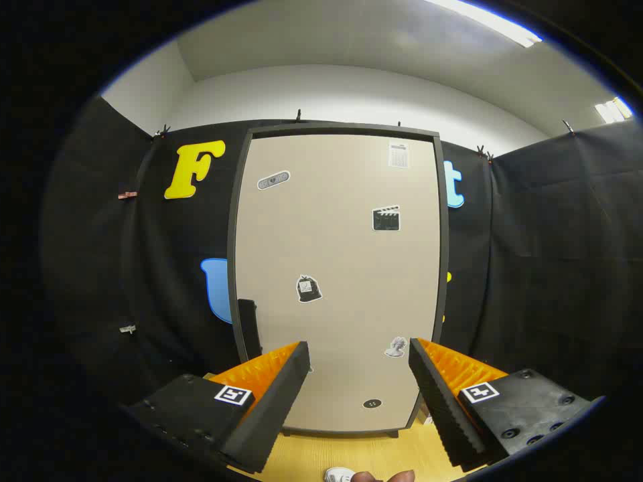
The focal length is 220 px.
> Hey, which is nearer the camera, the surface at (216, 266) or the surface at (429, 96)?
surface at (216, 266)
> Compute the depth of the surface at (407, 132) in camera coordinates. Answer in centimetres.
32.4
> Depth comparison between the surface at (485, 230) and the surface at (306, 245): which is farther?
surface at (485, 230)
> Depth to the surface at (429, 168), please. Answer in centimetres.
31.8
